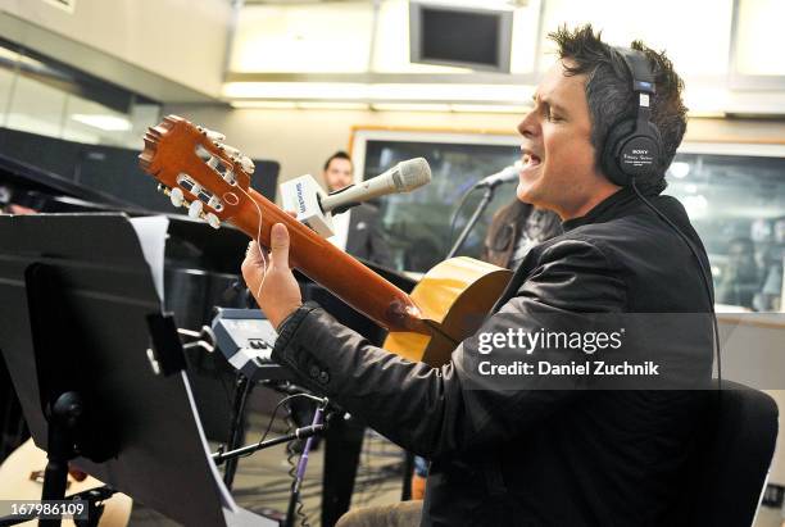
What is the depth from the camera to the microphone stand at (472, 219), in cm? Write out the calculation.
Edge pixels: (493, 185), (452, 257)
Actual span parallel to the image plane ~ 26.1 cm
Apparent span = sqrt((493 - 452)**2 + (257 - 185)**2) = 83 px
Focal length ~ 700 px
Distance from the camera = focal length * actual span / apparent span = 700 * 26.1 / 83 = 220.1 cm
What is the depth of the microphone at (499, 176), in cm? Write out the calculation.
Edge pixels: (476, 187), (521, 164)
Actual span parallel to the image plane ~ 16.5 cm
Apparent span = sqrt((521 - 476)**2 + (187 - 164)**2) = 51 px
Distance from the camera = focal length * actual span / apparent span = 700 * 16.5 / 51 = 226.5 cm
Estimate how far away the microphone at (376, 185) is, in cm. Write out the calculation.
Edge pixels: (321, 204), (430, 168)
Actual span parallel to the image plane ~ 22.4 cm
Apparent span = sqrt((430 - 321)**2 + (204 - 168)**2) = 115 px
Distance from the camera = focal length * actual span / apparent span = 700 * 22.4 / 115 = 136.3 cm
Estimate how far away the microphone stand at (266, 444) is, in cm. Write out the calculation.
Edge pixels: (213, 460), (324, 426)
Actual span parallel to the image plane ~ 22.7 cm
Apparent span = sqrt((324 - 213)**2 + (460 - 426)**2) = 116 px
Distance from the camera = focal length * actual span / apparent span = 700 * 22.7 / 116 = 137.0 cm
